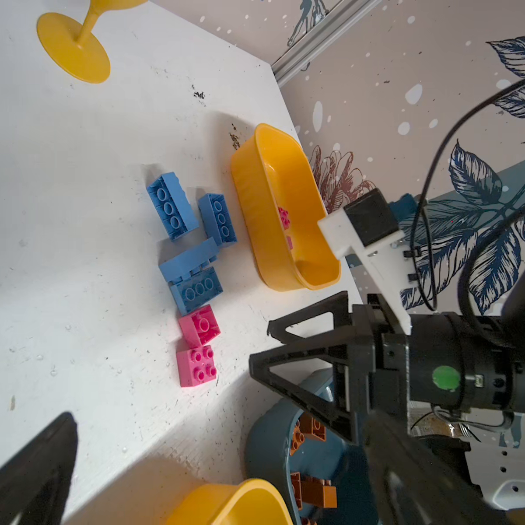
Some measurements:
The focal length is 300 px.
Centered and lined up on top of the blue brick at 165,190, would the smaller yellow tray at 261,162 extend past both ends of it?
(a) no
(b) yes
(b) yes
Along a one-metre shelf, which could you line up more of, end to end: the blue brick at 165,190 or the smaller yellow tray at 261,162?
(a) the blue brick
(b) the smaller yellow tray
(a) the blue brick
